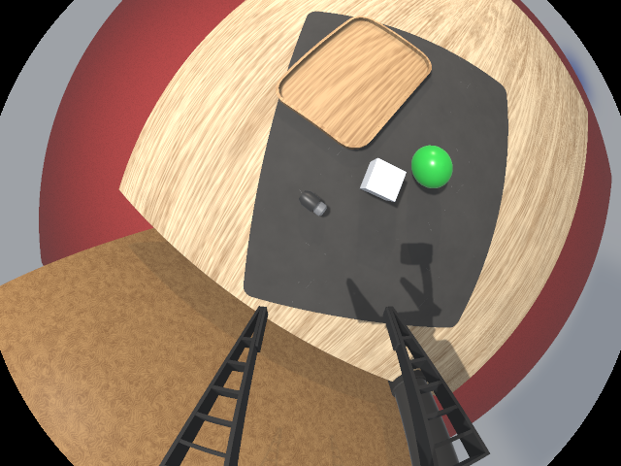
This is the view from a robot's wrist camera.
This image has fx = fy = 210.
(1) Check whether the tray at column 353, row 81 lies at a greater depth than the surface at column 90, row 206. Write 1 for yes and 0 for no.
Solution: 0
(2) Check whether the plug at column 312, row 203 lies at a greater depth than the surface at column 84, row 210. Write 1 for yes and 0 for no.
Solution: 0
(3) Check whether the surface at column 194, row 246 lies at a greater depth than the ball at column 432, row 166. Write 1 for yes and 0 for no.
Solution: 1
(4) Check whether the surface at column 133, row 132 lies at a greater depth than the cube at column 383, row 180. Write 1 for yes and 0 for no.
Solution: 1
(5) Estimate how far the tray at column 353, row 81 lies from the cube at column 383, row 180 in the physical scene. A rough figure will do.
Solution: About 16 centimeters.
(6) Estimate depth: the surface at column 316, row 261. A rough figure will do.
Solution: The surface at column 316, row 261 sits about 31 centimeters away.
